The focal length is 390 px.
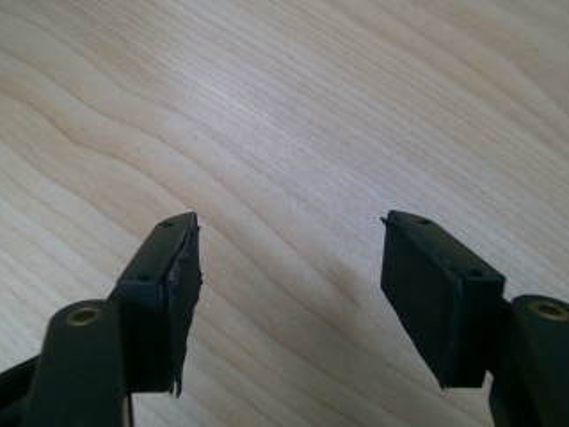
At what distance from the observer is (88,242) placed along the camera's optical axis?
125mm

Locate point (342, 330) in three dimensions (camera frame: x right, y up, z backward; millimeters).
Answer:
(18, -36, -122)

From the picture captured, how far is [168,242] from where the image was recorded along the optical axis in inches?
3.24

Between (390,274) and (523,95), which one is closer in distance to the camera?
(390,274)

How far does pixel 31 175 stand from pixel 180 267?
0.299ft

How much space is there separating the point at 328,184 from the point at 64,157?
0.309 ft

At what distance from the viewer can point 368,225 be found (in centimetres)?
13.2

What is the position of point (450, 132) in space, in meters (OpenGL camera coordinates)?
(0.060, 0.029, -0.143)

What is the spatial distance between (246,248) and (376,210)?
0.150 feet

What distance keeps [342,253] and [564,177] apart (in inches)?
3.30

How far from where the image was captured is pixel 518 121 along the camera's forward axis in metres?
0.15

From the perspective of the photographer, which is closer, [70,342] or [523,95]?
[70,342]

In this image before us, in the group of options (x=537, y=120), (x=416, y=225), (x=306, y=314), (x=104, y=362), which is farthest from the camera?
(x=537, y=120)

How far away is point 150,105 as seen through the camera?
0.462ft

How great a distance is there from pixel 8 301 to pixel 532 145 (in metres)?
0.19

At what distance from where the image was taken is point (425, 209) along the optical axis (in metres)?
0.14

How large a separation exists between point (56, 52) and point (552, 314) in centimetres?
17.5

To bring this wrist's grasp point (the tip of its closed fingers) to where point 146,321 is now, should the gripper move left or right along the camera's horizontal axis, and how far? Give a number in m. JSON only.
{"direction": "left", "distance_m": 0.026}

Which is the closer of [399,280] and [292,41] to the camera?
[399,280]

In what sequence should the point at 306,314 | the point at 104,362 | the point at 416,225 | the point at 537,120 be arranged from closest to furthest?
the point at 104,362 < the point at 416,225 < the point at 306,314 < the point at 537,120

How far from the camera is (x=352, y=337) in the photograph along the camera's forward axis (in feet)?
0.40

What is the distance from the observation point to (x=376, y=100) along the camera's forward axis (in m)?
0.15

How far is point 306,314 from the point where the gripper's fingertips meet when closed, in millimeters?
28

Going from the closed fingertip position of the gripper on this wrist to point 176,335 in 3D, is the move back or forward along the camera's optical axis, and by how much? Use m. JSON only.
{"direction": "back", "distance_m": 0.039}

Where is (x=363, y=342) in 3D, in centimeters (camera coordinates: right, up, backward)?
(2.4, -4.0, -12.2)

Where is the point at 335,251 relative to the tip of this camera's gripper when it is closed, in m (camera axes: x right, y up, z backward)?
(0.015, -0.006, -0.016)

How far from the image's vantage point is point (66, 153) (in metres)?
0.13
